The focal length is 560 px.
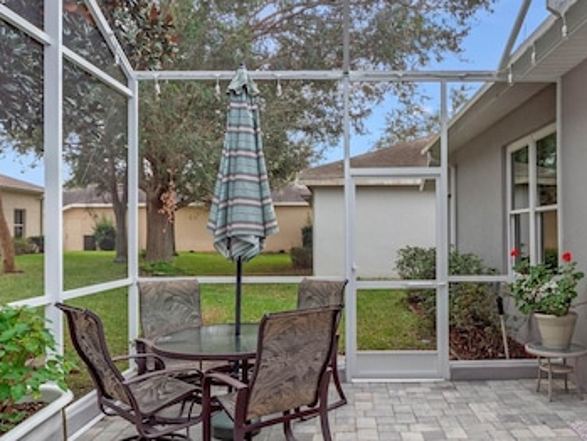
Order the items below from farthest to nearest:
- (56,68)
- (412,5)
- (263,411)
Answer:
(412,5) → (56,68) → (263,411)

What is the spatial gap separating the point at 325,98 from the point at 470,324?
2.89m

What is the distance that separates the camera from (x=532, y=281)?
16.0 feet

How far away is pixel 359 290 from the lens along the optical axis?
5.64m

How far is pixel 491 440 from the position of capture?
3.78m

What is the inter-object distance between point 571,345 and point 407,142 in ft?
8.22

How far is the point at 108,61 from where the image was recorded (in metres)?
5.28

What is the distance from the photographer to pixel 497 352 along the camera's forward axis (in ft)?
18.5

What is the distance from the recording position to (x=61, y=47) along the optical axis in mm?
4299

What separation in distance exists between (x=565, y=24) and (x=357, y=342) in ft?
11.3

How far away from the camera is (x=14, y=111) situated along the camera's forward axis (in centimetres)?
402

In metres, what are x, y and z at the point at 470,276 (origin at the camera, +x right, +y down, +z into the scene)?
(1.79, 0.57, 5.47)

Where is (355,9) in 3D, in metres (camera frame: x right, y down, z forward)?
(0.57, -1.90, 5.02)

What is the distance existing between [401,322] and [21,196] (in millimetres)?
3584

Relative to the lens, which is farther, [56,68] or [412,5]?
[412,5]

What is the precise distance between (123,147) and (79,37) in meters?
1.26

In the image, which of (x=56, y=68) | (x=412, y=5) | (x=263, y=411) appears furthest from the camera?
(x=412, y=5)

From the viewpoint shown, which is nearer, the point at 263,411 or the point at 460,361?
the point at 263,411

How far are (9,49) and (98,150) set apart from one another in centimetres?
145

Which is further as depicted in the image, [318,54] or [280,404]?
[318,54]

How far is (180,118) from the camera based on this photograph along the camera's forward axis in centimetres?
699

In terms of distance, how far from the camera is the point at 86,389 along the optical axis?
4934 millimetres

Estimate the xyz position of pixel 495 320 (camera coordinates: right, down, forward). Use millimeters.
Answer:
(2094, 1035, 5572)
